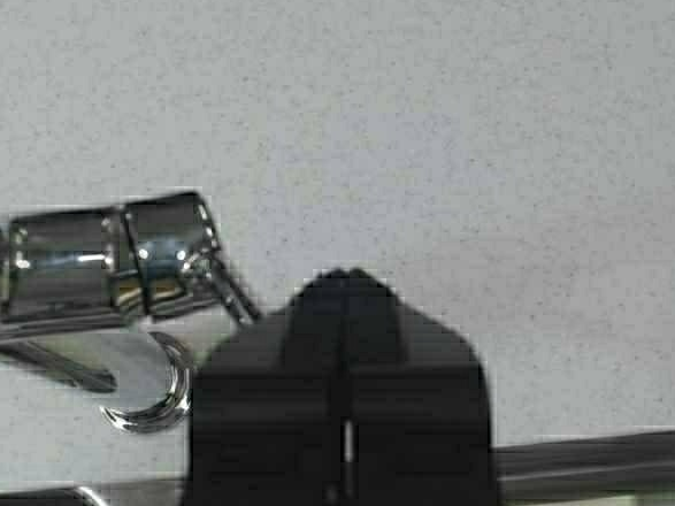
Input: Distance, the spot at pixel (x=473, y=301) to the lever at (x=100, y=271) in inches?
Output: Close to 9.2 inches.
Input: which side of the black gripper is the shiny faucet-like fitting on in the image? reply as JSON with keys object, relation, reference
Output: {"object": "shiny faucet-like fitting", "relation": "left of", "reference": "black gripper"}
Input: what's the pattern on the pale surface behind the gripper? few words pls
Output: fine dark speckles
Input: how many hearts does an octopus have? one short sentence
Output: An octopus has three hearts.
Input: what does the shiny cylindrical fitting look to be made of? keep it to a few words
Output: polished chrome metal
